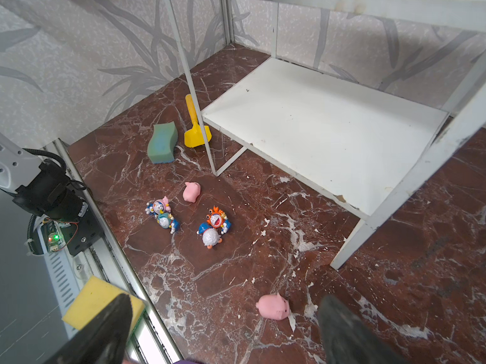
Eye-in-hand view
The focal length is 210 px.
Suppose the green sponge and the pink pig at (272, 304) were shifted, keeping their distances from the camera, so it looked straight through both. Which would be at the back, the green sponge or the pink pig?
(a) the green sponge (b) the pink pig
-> (a)
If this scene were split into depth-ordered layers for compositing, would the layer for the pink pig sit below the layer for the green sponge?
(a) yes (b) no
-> (b)
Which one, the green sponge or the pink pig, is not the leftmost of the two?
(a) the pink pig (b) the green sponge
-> (a)
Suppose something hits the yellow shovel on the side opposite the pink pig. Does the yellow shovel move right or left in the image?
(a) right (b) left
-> (a)
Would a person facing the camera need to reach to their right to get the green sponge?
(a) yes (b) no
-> (a)
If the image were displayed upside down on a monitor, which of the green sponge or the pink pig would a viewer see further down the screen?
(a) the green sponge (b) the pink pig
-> (a)
